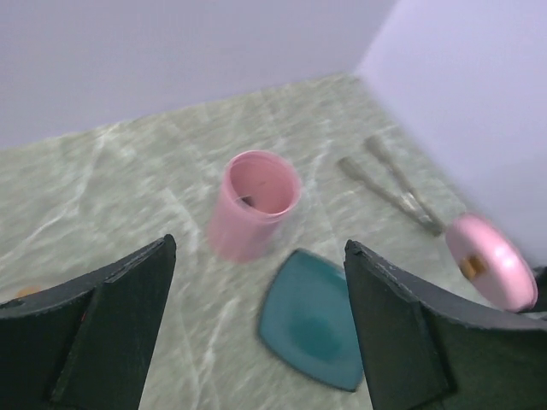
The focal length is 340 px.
Next: point 518,28 or point 206,219, which is closer to the camera? Answer in a sentence.
=> Of point 518,28 and point 206,219, the camera is closer to point 206,219.
How far is point 49,351 from me, looking through this camera? Round it. Answer in a sentence.
=> Seen from the camera, point 49,351 lies at a depth of 0.07 meters.
Looking at this photo, would you say point 510,50 is nearer to the camera than point 150,46?
=> No
If I'm looking through this camera, how far away is point 538,185? Round it. Answer in a sentence.
=> The distance from the camera to point 538,185 is 0.74 meters.
